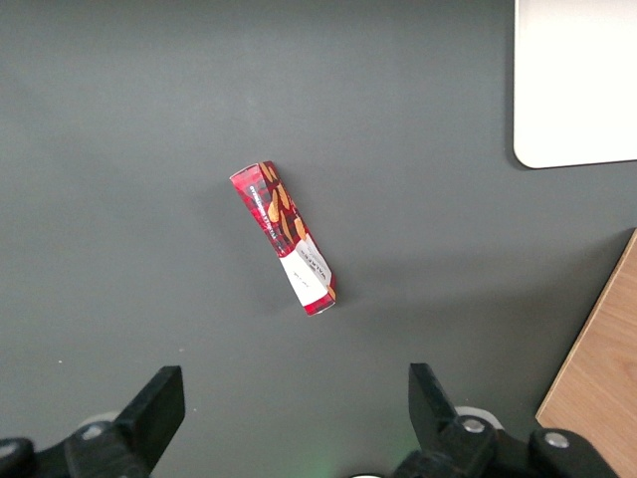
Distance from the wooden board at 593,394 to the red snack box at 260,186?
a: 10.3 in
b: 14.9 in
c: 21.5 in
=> c: 21.5 in
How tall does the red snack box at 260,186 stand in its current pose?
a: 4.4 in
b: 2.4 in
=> a: 4.4 in
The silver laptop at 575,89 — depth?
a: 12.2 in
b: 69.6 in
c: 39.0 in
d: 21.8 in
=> d: 21.8 in
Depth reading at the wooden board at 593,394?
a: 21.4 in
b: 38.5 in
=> a: 21.4 in
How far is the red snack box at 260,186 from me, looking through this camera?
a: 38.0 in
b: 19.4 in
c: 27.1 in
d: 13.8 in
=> b: 19.4 in
